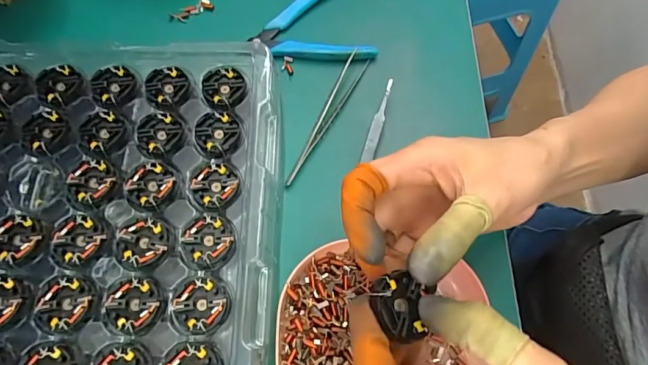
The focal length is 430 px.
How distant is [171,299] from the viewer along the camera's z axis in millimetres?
258

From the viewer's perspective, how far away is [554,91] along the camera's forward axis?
4.117 feet

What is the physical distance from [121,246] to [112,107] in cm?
10.8

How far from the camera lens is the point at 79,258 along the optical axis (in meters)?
0.264

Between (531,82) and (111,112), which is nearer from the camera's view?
(111,112)

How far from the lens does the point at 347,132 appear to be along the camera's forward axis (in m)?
0.352

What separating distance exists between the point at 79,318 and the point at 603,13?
1.062m

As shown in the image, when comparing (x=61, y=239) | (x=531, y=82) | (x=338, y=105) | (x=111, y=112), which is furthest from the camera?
(x=531, y=82)

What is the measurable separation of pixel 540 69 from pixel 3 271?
136.0 centimetres

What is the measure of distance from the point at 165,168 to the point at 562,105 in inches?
48.83

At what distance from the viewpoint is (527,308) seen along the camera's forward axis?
1.093 feet

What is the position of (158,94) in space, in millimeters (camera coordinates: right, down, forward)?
(-119, -63, 311)

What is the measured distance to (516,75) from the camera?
1.028m

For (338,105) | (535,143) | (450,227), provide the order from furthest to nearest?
1. (338,105)
2. (535,143)
3. (450,227)

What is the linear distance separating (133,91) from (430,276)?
243 millimetres

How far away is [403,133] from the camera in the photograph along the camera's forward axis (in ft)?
1.152

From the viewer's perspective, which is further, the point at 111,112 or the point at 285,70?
the point at 285,70

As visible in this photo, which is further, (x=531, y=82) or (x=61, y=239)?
(x=531, y=82)

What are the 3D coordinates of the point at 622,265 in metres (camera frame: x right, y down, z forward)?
(0.225, 0.062, 0.325)

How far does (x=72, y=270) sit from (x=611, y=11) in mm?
1062

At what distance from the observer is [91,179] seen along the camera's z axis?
287 mm

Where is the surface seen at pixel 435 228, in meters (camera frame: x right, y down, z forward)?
(0.054, 0.022, 0.206)

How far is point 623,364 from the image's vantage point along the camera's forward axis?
293 millimetres
